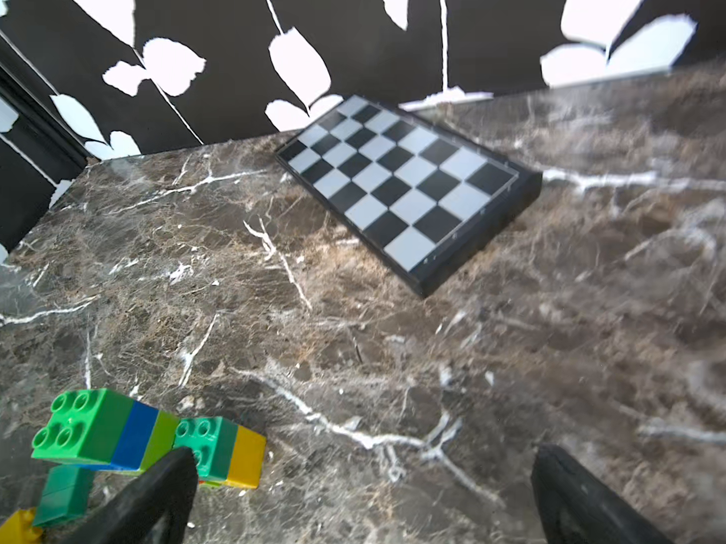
in-plane offset from the gripper's centerline to the fuzzy checkered board near (418, 190) ... Right by 0.055 m; up by 0.007 m
hand lateral shift for the yellow brick near (251, 442) ... Left by 0.078 m
the fuzzy checkered board near (418, 190) forward offset from the jaw tips along the tool axis ... 0.255 m
